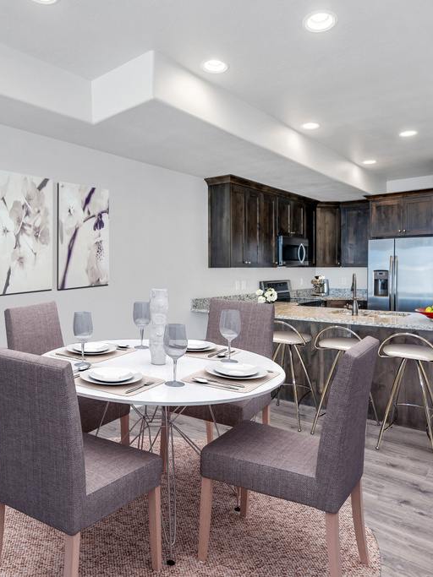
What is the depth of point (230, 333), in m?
1.94
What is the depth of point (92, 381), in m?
1.69
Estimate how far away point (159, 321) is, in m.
2.00
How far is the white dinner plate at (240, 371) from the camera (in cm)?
180.3
